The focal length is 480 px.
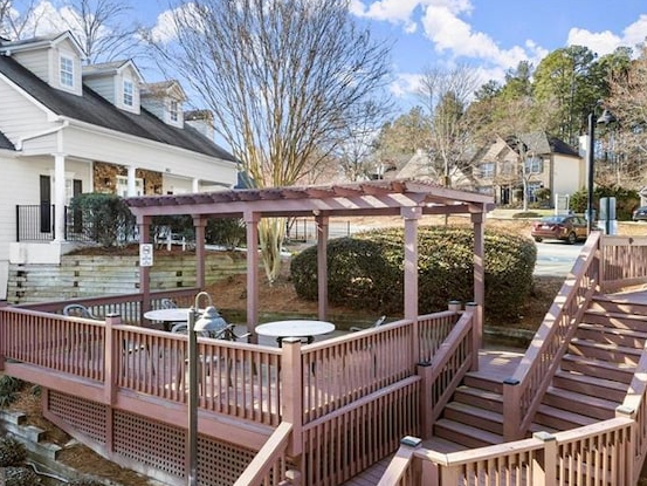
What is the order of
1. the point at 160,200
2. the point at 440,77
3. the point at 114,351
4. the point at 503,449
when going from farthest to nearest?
the point at 440,77, the point at 160,200, the point at 114,351, the point at 503,449

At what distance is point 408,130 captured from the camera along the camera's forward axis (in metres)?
31.7

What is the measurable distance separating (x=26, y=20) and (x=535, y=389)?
87.4 ft

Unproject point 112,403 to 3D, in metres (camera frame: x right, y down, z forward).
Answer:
(-2.67, 2.03, 5.93)

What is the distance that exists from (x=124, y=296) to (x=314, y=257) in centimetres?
421

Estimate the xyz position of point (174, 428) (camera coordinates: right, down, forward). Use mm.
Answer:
(-1860, 2310, 5892)

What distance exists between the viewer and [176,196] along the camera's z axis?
773 cm

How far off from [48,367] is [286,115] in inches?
305

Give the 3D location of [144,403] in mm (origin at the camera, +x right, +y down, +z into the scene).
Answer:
(-2159, 1931, 5666)

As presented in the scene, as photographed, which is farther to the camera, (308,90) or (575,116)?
(575,116)

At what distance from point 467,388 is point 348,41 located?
8.73 meters

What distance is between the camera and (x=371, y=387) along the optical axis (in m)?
5.48

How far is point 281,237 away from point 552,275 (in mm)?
6768

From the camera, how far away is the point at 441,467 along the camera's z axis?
3.33 m

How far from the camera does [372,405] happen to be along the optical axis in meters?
5.43

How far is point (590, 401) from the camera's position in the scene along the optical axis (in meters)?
5.66

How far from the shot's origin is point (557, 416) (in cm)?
560

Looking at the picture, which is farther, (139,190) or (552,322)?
(139,190)

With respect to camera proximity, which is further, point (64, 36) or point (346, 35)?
point (64, 36)

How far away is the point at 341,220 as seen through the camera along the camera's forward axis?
34.9 metres

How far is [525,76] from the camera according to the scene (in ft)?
155

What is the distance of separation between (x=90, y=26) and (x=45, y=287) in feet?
55.2

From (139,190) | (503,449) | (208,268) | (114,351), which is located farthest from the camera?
(139,190)
